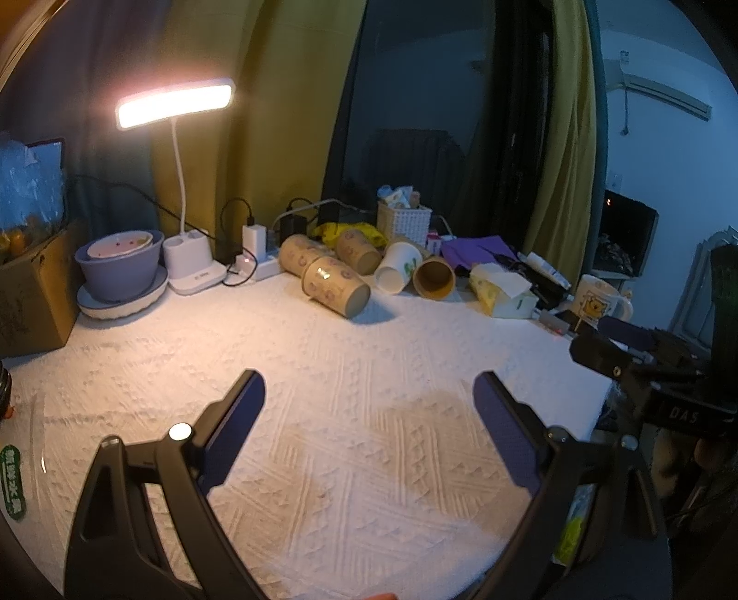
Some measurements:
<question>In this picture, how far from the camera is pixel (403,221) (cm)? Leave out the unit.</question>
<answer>59.1</answer>
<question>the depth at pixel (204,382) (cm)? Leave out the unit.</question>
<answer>24.7</answer>
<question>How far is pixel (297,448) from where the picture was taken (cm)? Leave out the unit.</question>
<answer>20.7</answer>
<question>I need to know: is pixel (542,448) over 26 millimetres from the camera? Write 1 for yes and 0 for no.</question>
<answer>1</answer>
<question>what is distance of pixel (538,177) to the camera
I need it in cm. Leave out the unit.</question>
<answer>92.4</answer>
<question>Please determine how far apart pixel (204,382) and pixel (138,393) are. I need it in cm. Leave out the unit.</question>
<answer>7.8</answer>
